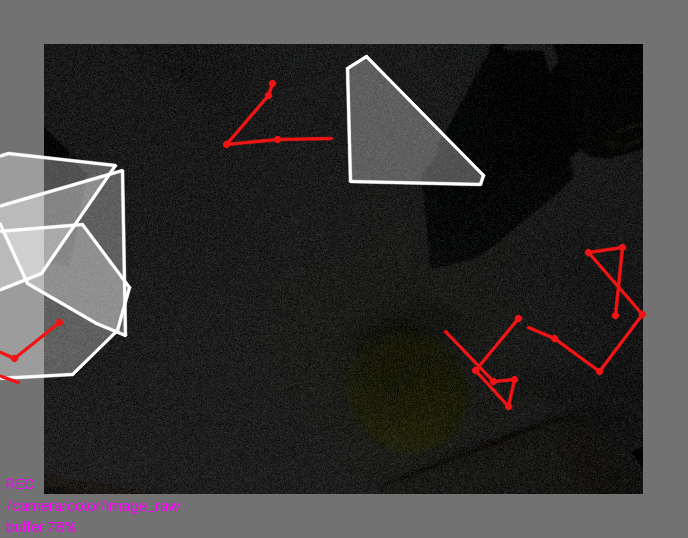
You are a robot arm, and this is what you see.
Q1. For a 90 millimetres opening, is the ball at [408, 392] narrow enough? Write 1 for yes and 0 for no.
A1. 1

